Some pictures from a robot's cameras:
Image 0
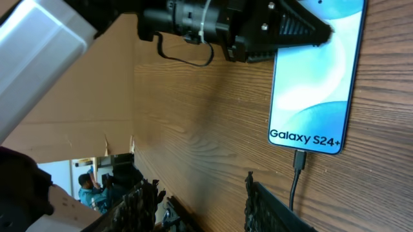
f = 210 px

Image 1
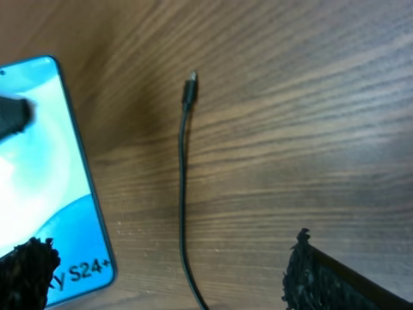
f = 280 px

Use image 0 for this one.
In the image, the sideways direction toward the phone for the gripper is right.
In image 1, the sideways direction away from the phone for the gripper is right.
